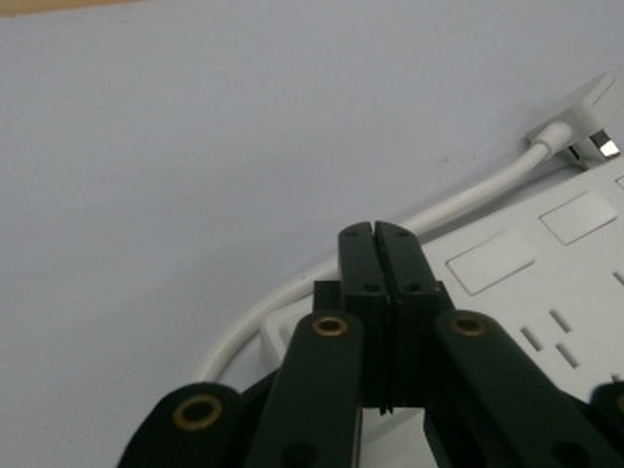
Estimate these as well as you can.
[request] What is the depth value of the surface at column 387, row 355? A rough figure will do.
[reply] around 8 cm
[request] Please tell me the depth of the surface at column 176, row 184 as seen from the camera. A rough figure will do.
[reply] around 18 cm
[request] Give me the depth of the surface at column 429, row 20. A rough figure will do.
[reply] around 27 cm
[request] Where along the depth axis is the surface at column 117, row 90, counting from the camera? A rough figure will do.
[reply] around 21 cm
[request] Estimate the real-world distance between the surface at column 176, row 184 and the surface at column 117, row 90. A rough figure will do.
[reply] around 7 cm
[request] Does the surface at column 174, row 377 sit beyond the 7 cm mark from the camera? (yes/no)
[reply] yes
